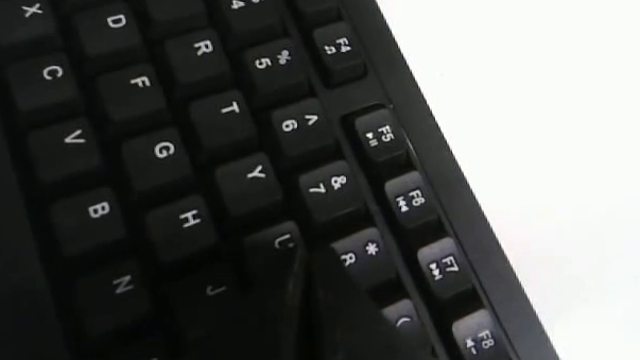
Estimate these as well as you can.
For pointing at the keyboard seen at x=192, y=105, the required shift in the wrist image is up.
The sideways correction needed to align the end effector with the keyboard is 29 mm to the left.
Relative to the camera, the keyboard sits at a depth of 135 mm.
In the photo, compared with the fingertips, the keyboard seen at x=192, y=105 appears higher.
